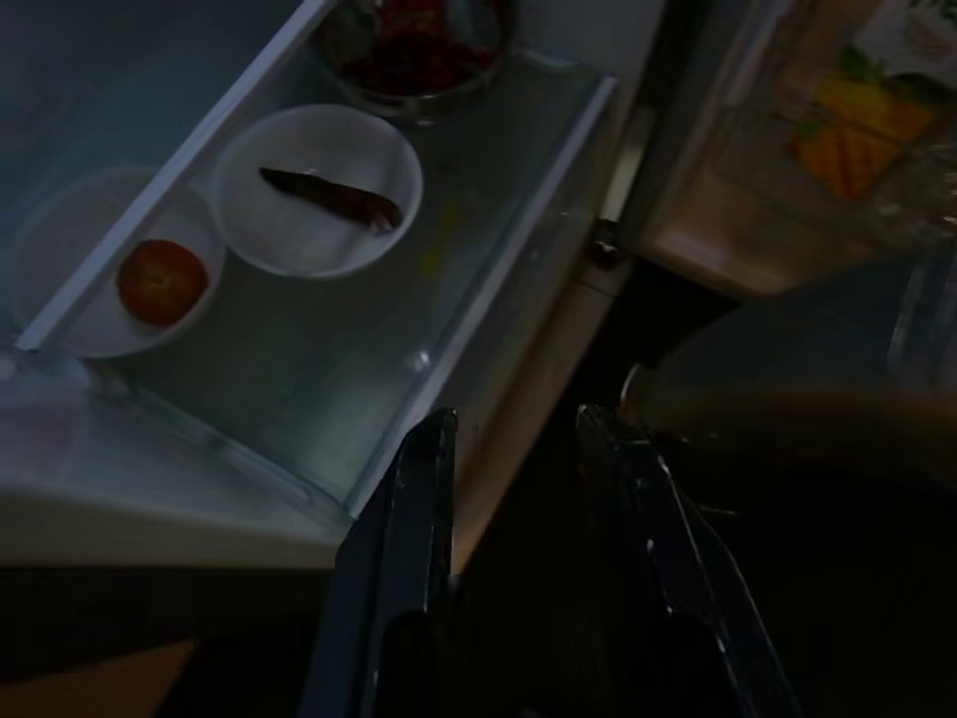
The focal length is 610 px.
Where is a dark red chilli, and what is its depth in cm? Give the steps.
Position in the image: (316, 190)
Endpoints: (261, 174), (401, 220)
Apparent span = sqrt((401 - 261)^2 + (220 - 174)^2) = 147 px
Physical span ≈ 10.8 cm
Depth = focal length * physical span / apparent span = 610 * 10.8 / 147 = 44.8 cm
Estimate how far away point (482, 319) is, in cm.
43.0
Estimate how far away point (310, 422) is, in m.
0.41
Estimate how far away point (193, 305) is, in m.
0.40
